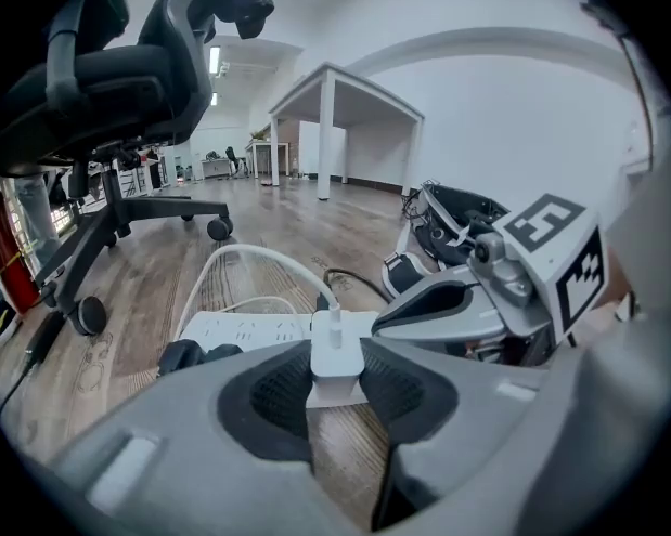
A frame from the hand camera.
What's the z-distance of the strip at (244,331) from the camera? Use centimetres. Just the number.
14.7
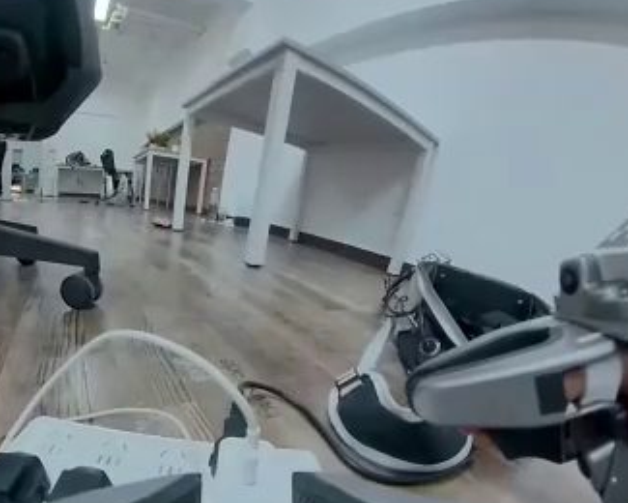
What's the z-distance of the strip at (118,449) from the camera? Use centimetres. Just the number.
13.2
